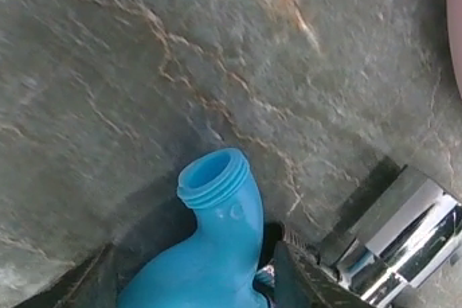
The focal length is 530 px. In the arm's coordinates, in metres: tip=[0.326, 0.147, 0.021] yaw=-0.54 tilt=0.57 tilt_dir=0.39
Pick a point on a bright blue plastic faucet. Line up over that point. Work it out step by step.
Bright blue plastic faucet: at (195, 304)
Going straight down, the gripper lands at: (195, 254)
Gap right in the picture ≈ -0.005 m
Gap up in the picture ≈ -0.008 m
Picture right, in the arm's axes = (cos(yaw), sin(yaw)) = (cos(-0.54), sin(-0.54)) = (0.858, -0.514)
Picture up, in the arm's axes = (-sin(yaw), cos(yaw)) = (0.514, 0.858)
Move = gap right * picture right + gap up * picture up = -0.005 * (0.858, -0.514) + (-0.008) * (0.514, 0.858) = (-0.008, -0.004) m
Goal = tip + move = (0.326, 0.147) + (-0.008, -0.004) = (0.318, 0.143) m
Length of the move = sqrt((-0.008)^2 + (-0.004)^2) = 0.009 m
Lined up before the move (within 0.02 m)? 0.009 < 0.02, so yes
